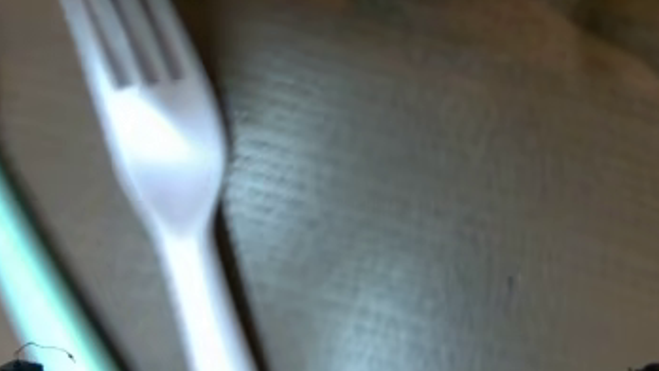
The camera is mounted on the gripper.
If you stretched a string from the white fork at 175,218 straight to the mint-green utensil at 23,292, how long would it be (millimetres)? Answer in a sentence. The vector from the white fork at 175,218 to the mint-green utensil at 23,292 has a length of 48 mm.
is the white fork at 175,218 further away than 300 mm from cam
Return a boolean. false
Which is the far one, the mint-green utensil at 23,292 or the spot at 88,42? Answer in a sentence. For the mint-green utensil at 23,292 versus the spot at 88,42, the deeper object is the mint-green utensil at 23,292.
